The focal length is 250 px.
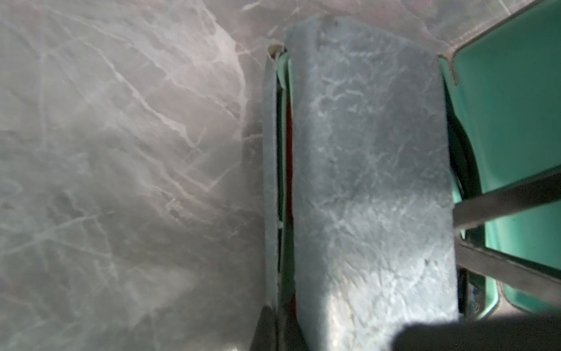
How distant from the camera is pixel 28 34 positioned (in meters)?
0.09

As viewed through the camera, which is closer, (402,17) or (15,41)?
(15,41)

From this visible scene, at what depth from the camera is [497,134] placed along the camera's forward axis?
0.14 metres

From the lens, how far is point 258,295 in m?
0.12

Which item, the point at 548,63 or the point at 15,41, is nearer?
the point at 15,41

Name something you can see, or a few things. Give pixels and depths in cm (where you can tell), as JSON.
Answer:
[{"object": "open case", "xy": [536, 108], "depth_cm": 12.0}, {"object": "rectangular grey-blue glasses case", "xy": [367, 184]}, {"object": "grey marble-patterned tabletop", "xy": [92, 147], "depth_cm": 9.8}]

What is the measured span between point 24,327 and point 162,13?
0.12m

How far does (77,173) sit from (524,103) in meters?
0.21

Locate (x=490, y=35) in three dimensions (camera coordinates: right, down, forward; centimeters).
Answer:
(11.7, -7.2, 13.4)

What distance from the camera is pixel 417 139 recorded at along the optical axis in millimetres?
87

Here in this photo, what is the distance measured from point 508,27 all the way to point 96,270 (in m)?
0.22

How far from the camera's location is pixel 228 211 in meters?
0.12

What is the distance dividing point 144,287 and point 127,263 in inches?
0.45

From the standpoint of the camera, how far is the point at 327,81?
0.08 metres

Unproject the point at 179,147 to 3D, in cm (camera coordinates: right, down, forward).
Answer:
(-4.4, -1.1, 11.0)

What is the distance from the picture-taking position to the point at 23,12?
3.67 inches

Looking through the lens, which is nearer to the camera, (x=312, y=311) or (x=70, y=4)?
(x=312, y=311)

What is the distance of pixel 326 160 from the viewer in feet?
0.26
